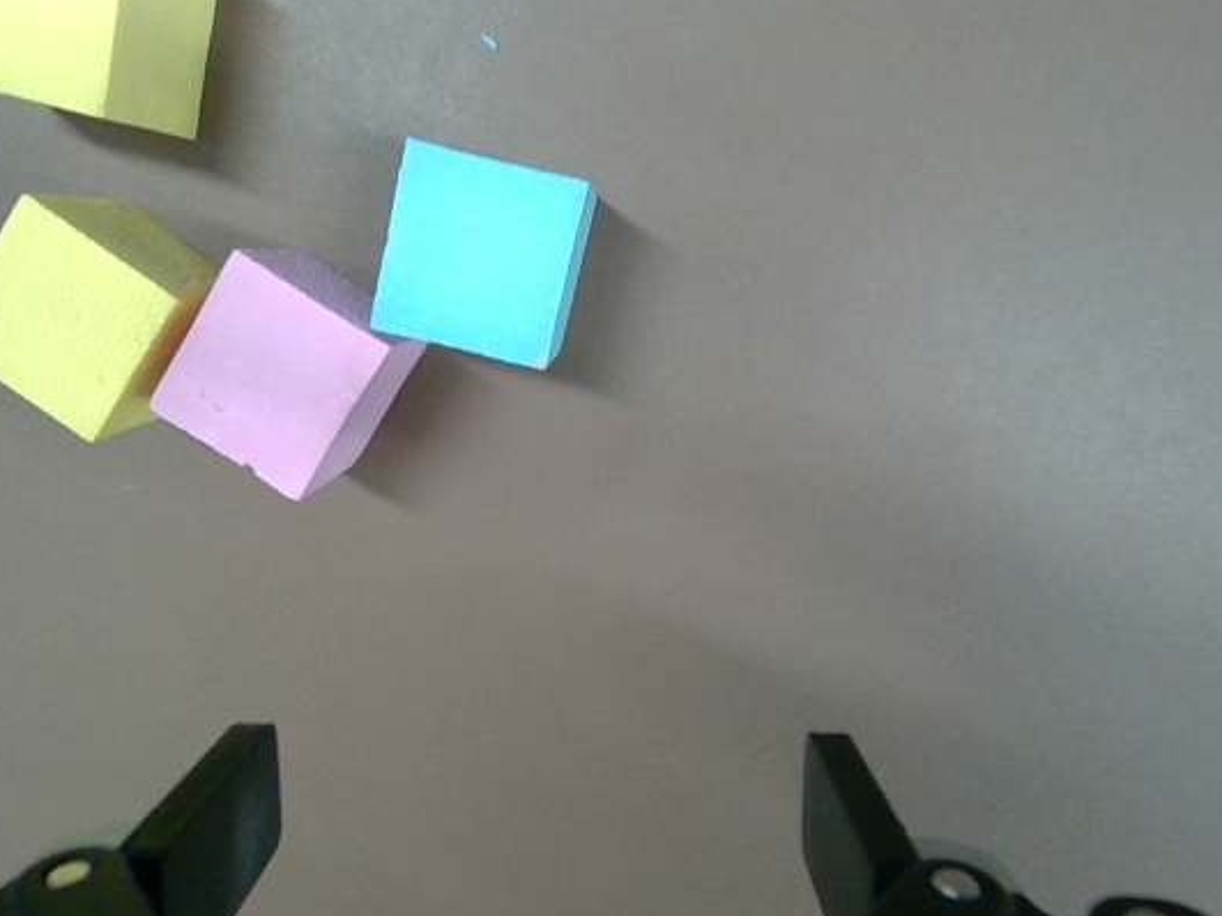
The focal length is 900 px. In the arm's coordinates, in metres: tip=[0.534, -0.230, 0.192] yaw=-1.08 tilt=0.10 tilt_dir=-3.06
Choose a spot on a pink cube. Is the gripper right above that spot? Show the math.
Pink cube: pixel (286, 373)
Where the gripper would land: (592, 507)
Error right in the image ≈ -0.096 m
Error up in the image ≈ 0.062 m
Image right, in the arm's axes = (cos(yaw), sin(yaw)) = (cos(-1.08), sin(-1.08)) = (0.471, -0.882)
Image up, in the arm's axes = (-sin(yaw), cos(yaw)) = (0.882, 0.471)
Move = error right × image right + error up × image up = -0.096 × (0.471, -0.882) + 0.062 × (0.882, 0.471) = (0.009, 0.114) m
Goal = tip + move = (0.534, -0.230) + (0.009, 0.114) = (0.543, -0.116) m
Distance to move = √(0.009² + 0.114²) = 0.114 m
Lined up (within 0.02 m)? 0.114 ≥ 0.02, so no
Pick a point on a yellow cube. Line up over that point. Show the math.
Yellow cube: pixel (70, 309)
Where the gripper would land: (592, 507)
Error right in the image ≈ -0.166 m
Error up in the image ≈ 0.084 m
Image right, in the arm's axes = (cos(yaw), sin(yaw)) = (cos(-1.08), sin(-1.08)) = (0.471, -0.882)
Image up, in the arm's axes = (-sin(yaw), cos(yaw)) = (0.882, 0.471)
Move = error right × image right + error up × image up = -0.166 × (0.471, -0.882) + 0.084 × (0.882, 0.471) = (-0.004, 0.186) m
Goal = tip + move = (0.534, -0.230) + (-0.004, 0.186) = (0.530, -0.044) m
Distance to move = √((-0.004)² + 0.186²) = 0.186 m
Lined up before the move (within 0.02 m)? 0.186 ≥ 0.02, so no
